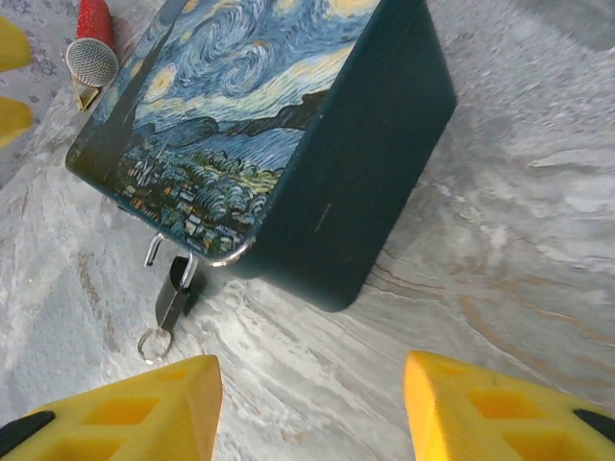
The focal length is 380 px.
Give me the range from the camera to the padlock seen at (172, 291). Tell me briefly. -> Roughly 204 mm.
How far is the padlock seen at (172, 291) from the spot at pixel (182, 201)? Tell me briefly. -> 88 mm or so.
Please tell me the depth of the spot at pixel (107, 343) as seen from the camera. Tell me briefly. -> About 249 mm.
